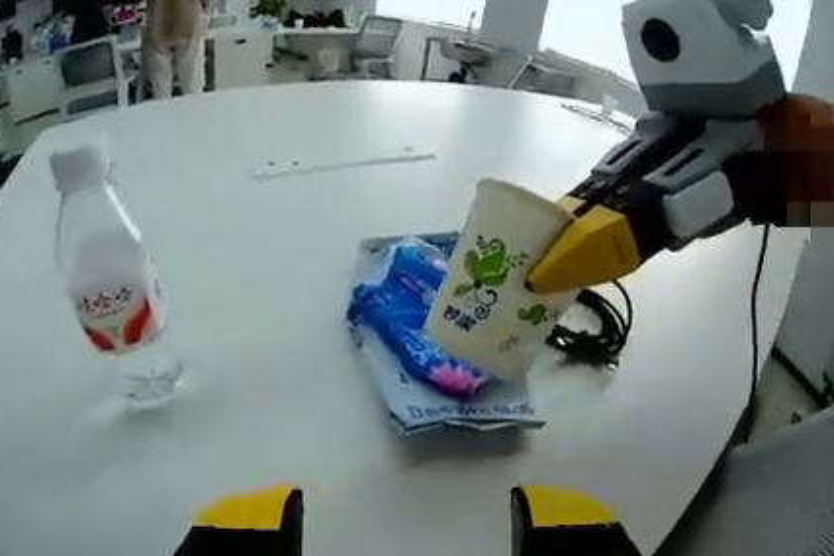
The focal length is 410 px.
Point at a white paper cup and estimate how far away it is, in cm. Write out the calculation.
Pixel: (488, 322)
Edge pixels: (477, 366), (542, 198)
Apparent span = sqrt((542 - 477)^2 + (366 - 198)^2) = 180 px
Real span: about 7.9 cm
Depth = focal length * real span / apparent span = 410 * 7.9 / 180 = 18.0 cm
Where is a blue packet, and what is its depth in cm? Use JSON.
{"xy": [392, 304], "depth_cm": 31.5}
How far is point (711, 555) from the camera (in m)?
0.196
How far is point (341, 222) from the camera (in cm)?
43.7
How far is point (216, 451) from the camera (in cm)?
22.2
